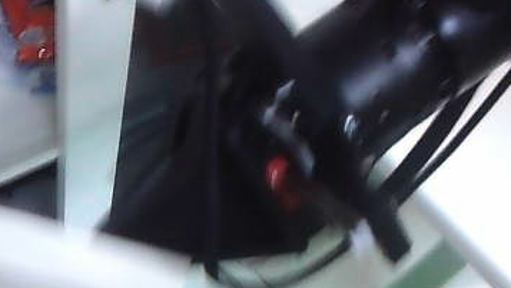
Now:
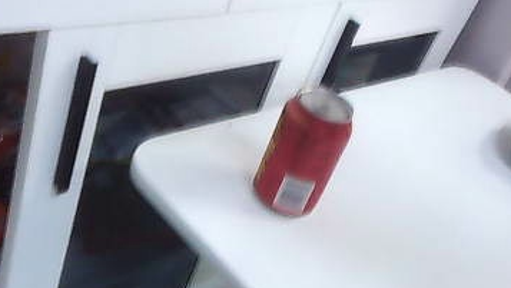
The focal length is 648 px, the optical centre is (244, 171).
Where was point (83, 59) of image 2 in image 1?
out of view
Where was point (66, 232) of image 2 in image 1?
[126, 43]
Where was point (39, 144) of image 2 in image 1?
out of view
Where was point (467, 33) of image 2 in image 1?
out of view
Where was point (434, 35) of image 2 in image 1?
out of view
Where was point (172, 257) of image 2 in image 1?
hidden
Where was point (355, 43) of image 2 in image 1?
out of view
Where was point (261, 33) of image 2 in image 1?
out of view
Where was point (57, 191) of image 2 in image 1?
out of view
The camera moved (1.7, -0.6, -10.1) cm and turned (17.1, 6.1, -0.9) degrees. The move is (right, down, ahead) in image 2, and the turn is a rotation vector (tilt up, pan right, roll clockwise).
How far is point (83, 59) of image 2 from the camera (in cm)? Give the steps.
In image 1: out of view, so can't triangulate
Estimated depth ~ 55.6 cm
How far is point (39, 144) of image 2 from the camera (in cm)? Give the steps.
In image 1: out of view, so can't triangulate
Estimated depth ~ 58.9 cm
